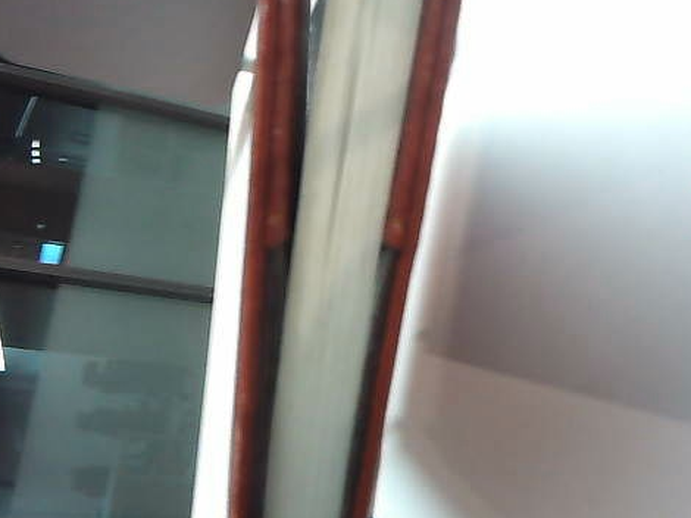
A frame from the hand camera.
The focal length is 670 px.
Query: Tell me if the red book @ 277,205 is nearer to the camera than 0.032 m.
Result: no
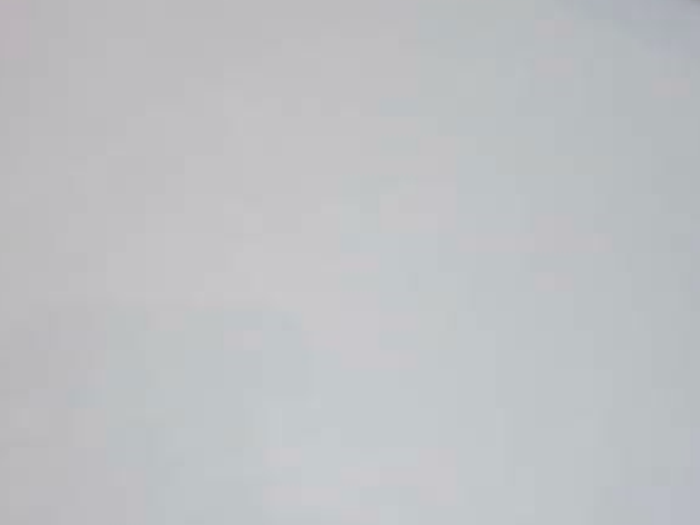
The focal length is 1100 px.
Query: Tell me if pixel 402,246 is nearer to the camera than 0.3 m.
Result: no
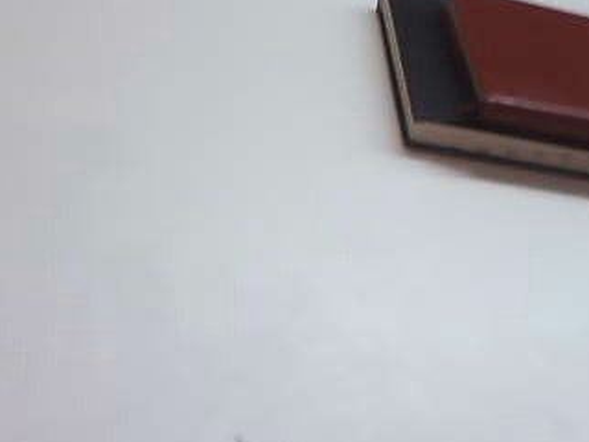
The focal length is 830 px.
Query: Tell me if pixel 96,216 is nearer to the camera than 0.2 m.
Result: no
